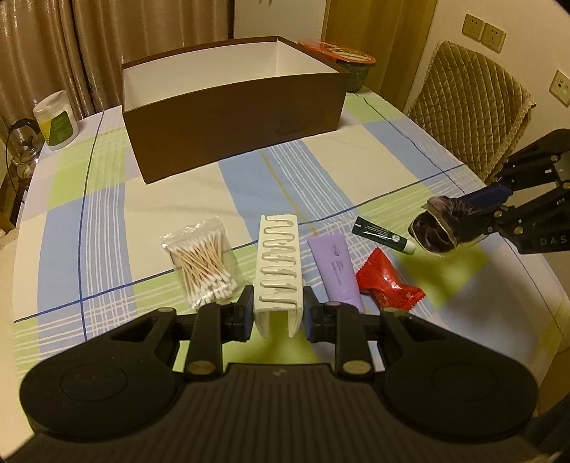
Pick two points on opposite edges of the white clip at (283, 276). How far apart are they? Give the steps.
Real size ≈ 2.6 cm
Opposite edges: (255, 276), (301, 276)
Size in the image = 301 − 255 = 46 px
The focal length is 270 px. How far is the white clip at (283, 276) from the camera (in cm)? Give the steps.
Distance = focal length × real size / size in the image = 270 × 2.6 / 46 = 15.3 cm
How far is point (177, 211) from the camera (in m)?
0.315
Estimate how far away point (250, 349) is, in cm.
22.3
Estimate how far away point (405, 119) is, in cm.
51.2
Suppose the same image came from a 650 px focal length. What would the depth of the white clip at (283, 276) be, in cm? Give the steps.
Distance = focal length × real size / size in the image = 650 × 2.6 / 46 = 36.7 cm
